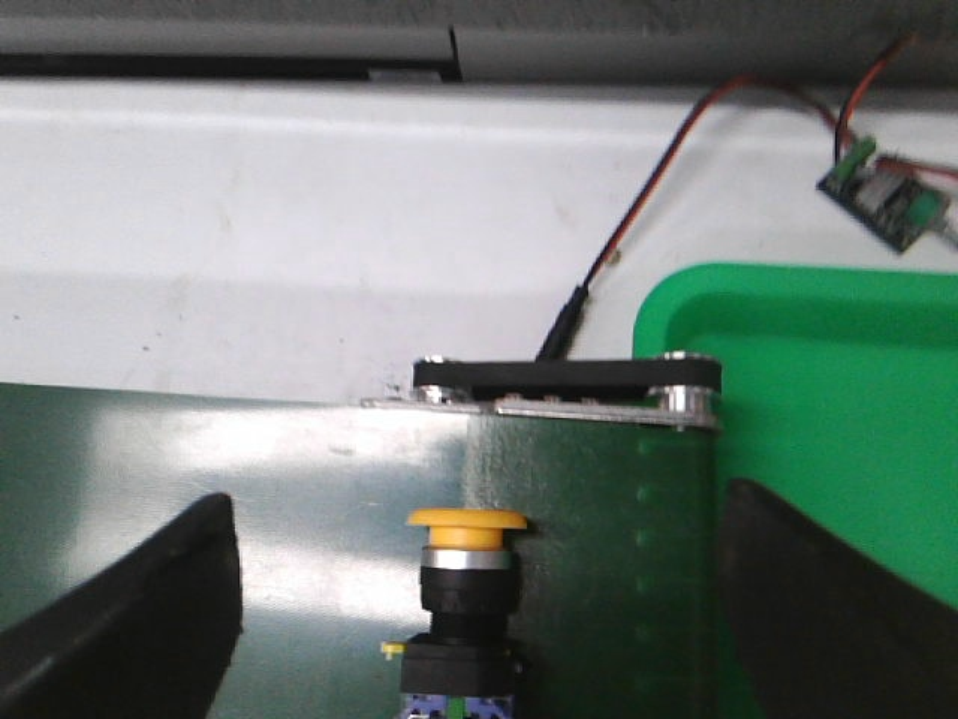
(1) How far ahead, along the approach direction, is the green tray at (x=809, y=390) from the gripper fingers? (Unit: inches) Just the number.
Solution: 7.7
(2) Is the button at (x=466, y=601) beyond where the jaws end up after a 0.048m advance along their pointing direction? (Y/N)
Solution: Y
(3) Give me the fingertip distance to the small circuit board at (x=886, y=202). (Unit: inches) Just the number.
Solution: 12.0
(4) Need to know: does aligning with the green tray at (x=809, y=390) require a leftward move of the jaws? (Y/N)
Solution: N
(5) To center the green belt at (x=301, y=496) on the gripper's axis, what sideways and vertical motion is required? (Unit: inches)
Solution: 2.5 left and 2.8 down
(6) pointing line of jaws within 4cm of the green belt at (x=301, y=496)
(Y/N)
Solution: N
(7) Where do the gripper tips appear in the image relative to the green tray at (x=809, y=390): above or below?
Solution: below
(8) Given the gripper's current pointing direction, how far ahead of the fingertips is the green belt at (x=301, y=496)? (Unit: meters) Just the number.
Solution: 0.125
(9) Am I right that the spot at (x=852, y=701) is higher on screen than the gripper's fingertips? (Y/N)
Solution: N
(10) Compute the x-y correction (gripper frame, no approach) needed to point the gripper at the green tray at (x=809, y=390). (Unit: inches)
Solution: 5.5 right and 2.4 down
